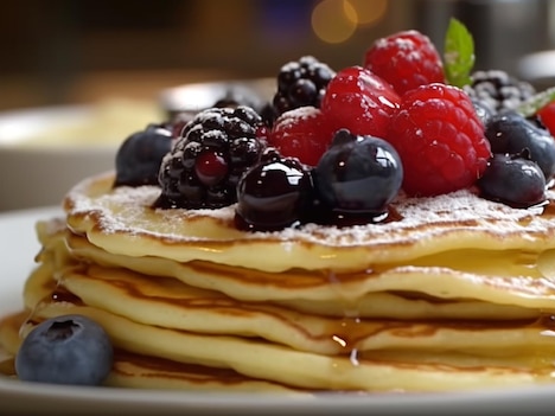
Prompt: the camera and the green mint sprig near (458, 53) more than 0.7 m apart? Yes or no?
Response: no

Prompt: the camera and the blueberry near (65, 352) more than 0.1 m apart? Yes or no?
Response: yes

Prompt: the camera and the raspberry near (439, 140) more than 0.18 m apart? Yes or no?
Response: yes

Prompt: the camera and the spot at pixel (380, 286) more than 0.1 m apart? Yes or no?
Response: yes

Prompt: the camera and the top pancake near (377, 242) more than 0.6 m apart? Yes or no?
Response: no

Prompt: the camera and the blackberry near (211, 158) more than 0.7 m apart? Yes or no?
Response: no

